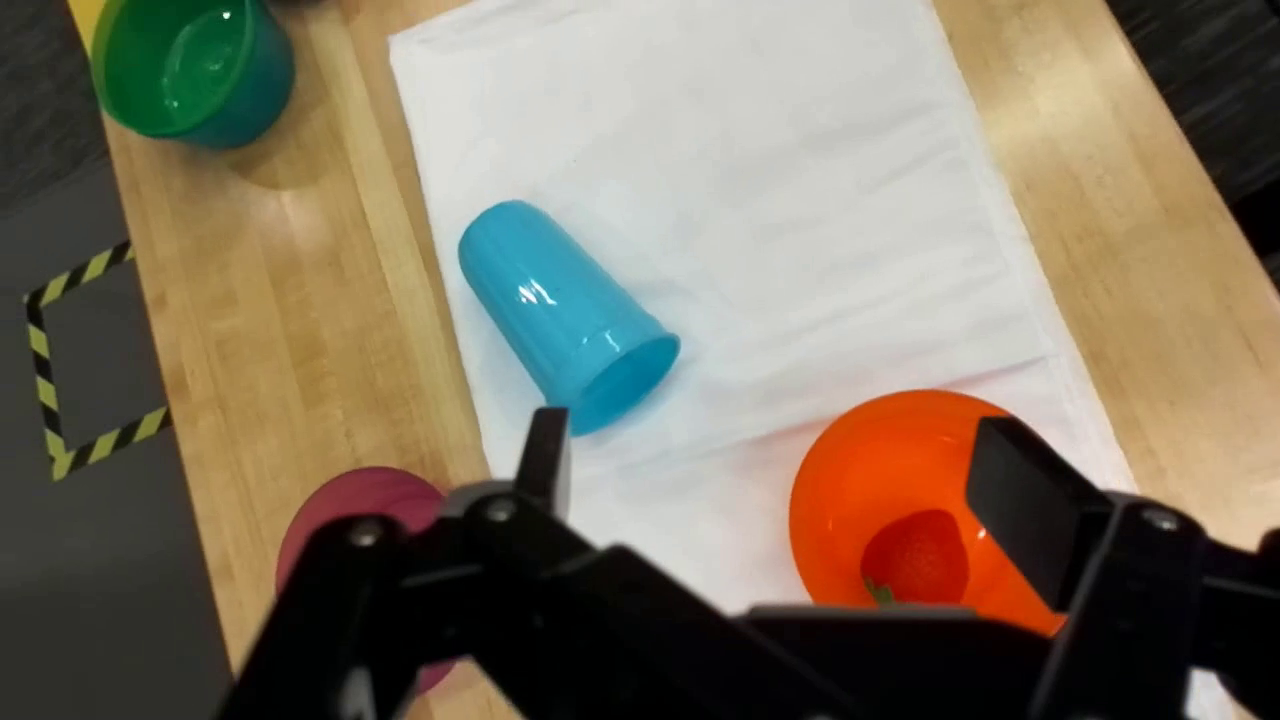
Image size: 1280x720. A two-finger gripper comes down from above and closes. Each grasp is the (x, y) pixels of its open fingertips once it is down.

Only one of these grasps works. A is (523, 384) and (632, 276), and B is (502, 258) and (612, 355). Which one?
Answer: A

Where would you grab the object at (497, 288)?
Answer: [[501, 360], [612, 249]]

